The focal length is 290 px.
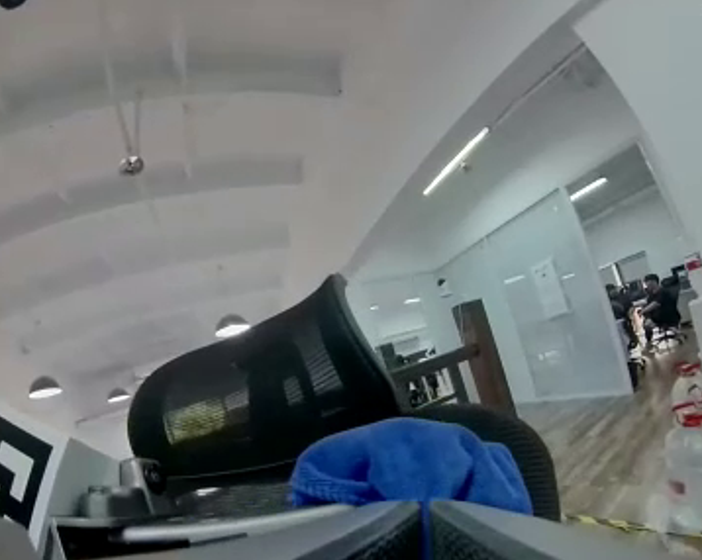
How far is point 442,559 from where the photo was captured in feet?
0.216

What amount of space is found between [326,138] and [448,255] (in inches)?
90.79

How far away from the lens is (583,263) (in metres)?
2.488

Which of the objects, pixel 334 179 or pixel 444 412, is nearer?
pixel 444 412

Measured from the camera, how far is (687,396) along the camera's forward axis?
686 millimetres

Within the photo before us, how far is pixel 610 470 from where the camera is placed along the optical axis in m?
1.049

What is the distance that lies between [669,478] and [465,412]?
130.7cm

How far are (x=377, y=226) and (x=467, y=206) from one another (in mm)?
1755

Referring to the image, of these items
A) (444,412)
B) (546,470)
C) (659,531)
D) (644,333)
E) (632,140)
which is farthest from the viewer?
(644,333)

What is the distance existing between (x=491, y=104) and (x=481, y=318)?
3.810 feet

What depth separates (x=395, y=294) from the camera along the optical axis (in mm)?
4443

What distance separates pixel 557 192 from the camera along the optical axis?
2.706 m

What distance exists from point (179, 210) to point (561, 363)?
193.30 inches

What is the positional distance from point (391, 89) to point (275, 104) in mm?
1391

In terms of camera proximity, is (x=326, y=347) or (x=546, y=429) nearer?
(x=326, y=347)

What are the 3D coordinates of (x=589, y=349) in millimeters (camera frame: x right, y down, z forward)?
(2492, 629, 2428)

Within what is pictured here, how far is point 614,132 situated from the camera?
200.6cm

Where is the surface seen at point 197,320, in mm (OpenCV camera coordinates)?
(-2851, 630, 5424)

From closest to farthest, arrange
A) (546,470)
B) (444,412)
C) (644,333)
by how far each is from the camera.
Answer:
(546,470) < (444,412) < (644,333)

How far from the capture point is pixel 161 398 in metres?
0.328

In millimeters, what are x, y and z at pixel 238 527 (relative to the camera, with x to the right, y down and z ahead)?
(-49, 88, 88)

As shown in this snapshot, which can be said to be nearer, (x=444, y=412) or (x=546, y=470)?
(x=546, y=470)

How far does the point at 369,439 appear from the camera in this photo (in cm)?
12.1
